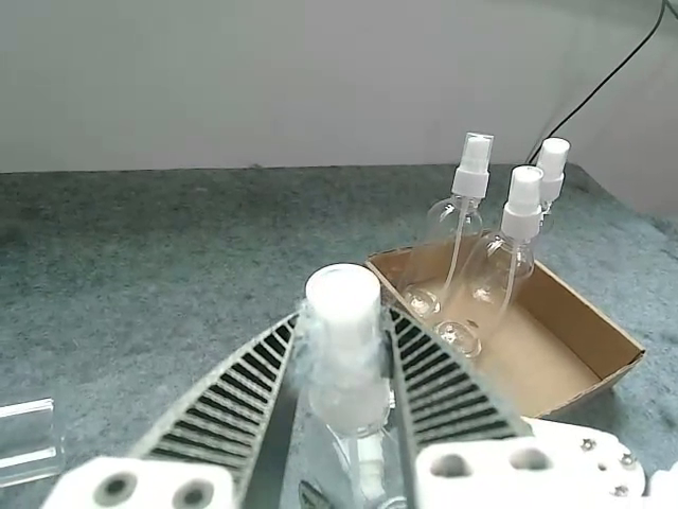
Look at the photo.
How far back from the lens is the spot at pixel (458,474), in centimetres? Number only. 7.6
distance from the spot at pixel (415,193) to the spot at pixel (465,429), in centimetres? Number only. 68.3
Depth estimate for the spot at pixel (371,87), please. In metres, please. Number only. 0.700
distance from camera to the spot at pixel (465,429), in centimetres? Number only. 8.5
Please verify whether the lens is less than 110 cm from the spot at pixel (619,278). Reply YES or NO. YES
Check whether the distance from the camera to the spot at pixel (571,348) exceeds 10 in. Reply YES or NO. YES
